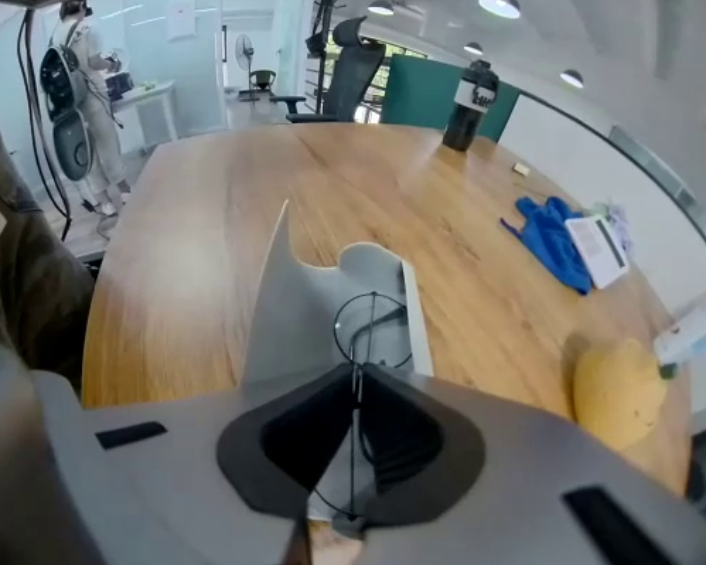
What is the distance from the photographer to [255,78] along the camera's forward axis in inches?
115.42

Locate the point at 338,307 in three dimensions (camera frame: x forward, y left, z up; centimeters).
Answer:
(15.8, 1.0, -1.9)

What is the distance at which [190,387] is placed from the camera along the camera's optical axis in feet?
0.36

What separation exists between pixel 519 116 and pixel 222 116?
3.09m

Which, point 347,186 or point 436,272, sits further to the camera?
point 347,186

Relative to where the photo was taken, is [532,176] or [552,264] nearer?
[552,264]

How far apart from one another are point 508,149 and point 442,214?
2.231ft

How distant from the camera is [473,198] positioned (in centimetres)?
28.7

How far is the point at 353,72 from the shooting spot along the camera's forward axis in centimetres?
85.3

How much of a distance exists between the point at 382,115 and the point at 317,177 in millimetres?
1078

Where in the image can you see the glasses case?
(290,316)

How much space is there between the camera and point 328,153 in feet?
1.00

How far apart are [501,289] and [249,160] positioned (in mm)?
359

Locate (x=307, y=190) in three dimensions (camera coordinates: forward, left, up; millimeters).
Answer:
(238, 54, 109)

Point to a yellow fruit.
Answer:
(618, 391)

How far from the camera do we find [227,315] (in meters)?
0.14

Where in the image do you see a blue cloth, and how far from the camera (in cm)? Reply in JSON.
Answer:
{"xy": [552, 241], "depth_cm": 23.4}

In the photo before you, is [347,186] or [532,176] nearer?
[347,186]

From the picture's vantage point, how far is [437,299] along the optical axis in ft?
0.56

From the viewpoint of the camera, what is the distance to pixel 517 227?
262 mm
